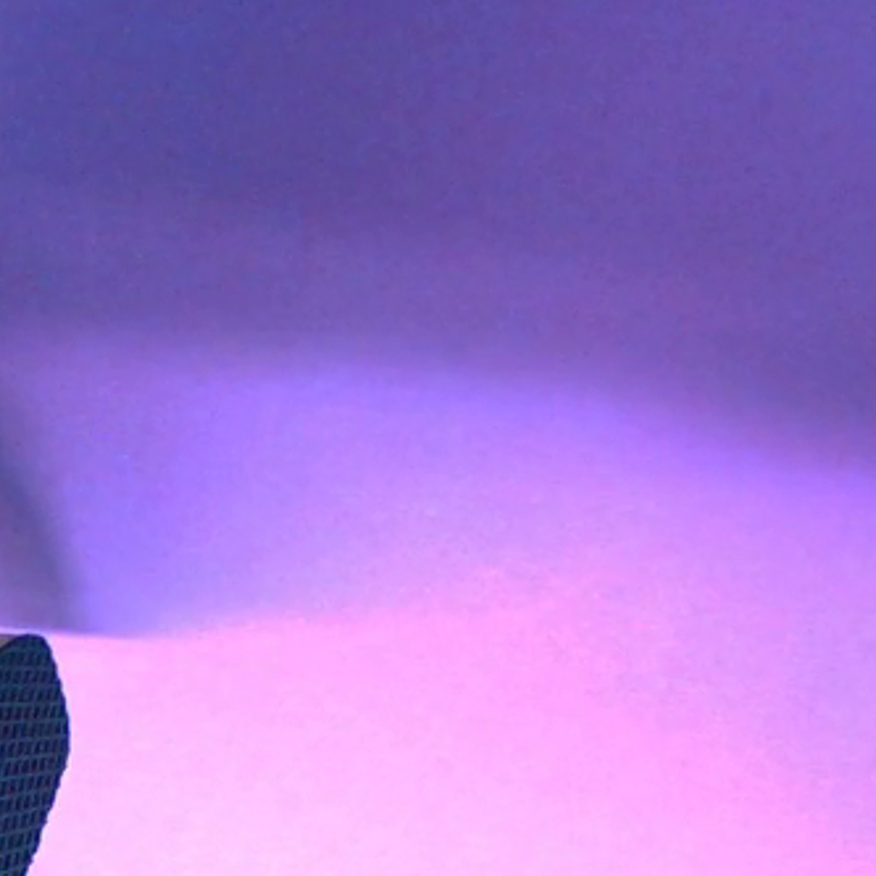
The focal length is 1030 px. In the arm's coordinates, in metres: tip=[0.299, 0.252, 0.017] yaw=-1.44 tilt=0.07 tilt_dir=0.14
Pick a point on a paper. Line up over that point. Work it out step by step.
Paper: pixel (535, 664)
Spot straight below the gripper: (552, 617)
Offset right in the image ~ -0.003 m
Offset up in the image ~ -0.007 m
Image right, in the arm's axes = (cos(yaw), sin(yaw)) = (cos(-1.44), sin(-1.44)) = (0.130, -0.991)
Image up, in the arm's axes = (-sin(yaw), cos(yaw)) = (0.991, 0.130)
Move = offset right * image right + offset up * image up = -0.003 * (0.130, -0.991) + (-0.007) * (0.991, 0.130) = (-0.007, 0.002) m
Goal = tip + move = (0.299, 0.252) + (-0.007, 0.002) = (0.292, 0.254) m
Distance to move = sqrt((-0.007)**2 + 0.002**2) = 0.007 m
Lined up to begin with (within 0.02 m)? 0.007 < 0.02, so yes
